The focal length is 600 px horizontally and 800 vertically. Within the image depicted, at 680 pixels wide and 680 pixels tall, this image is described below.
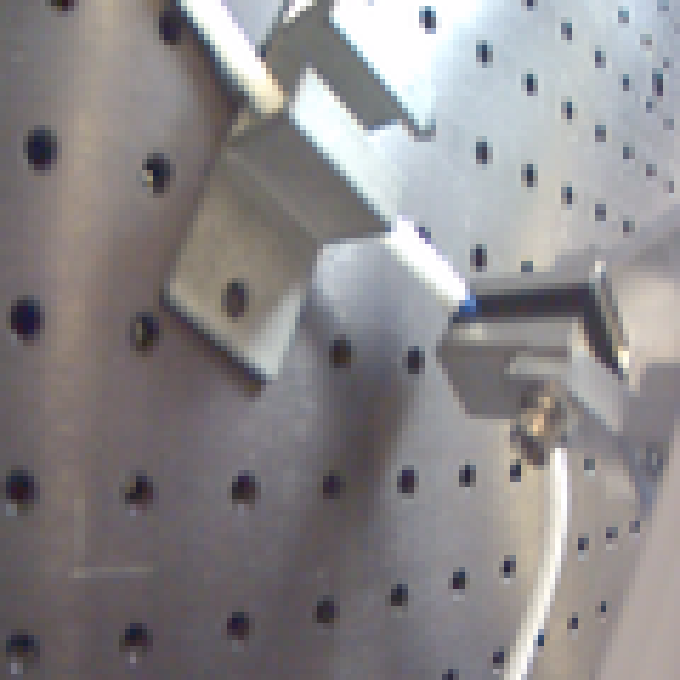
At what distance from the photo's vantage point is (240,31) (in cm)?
12.6

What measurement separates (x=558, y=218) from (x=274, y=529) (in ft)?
0.42

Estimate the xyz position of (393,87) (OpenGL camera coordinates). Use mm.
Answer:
(11, 38, -115)

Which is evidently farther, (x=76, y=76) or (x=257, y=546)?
(x=257, y=546)

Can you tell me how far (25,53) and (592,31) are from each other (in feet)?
0.68

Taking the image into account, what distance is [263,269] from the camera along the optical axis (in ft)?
0.41

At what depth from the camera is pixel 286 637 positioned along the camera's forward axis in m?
0.14

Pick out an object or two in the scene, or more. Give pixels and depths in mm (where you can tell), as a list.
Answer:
- cable (558, 563)
- silver angle bracket fixture (263, 246): 127 mm

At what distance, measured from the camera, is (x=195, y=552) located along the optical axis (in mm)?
123

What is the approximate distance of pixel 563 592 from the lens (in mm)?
210

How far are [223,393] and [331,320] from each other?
31mm

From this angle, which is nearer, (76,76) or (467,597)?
(76,76)

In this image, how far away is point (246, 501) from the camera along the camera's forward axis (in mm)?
133

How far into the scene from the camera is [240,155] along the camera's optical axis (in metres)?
0.12

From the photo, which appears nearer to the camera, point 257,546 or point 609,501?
point 257,546

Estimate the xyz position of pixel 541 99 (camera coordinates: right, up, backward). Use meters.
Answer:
(0.069, 0.063, -0.192)

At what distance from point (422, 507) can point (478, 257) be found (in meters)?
0.06

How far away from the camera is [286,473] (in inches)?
5.35
